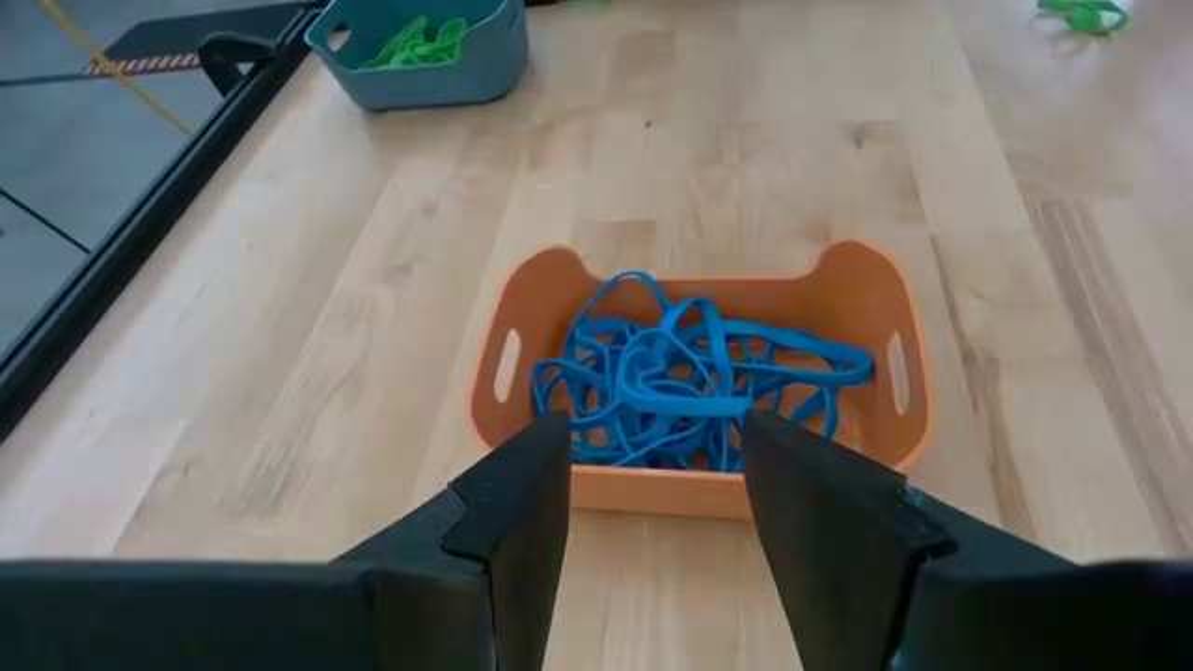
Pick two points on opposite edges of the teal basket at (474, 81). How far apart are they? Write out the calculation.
True size ≈ 14.9 cm
Edges: (319, 55), (526, 55)
Size in pixels = 526 - 319 = 207 px
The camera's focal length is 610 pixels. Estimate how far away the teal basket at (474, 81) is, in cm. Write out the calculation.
Distance from the camera = focal length × true size / size in pixels = 610 × 14.9 / 207 = 43.9 cm
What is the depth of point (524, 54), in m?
0.449
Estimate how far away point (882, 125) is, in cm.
35.6
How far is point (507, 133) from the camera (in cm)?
42.1
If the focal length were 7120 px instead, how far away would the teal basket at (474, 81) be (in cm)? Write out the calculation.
Distance from the camera = focal length × true size / size in pixels = 7120 × 14.9 / 207 = 512.5 cm
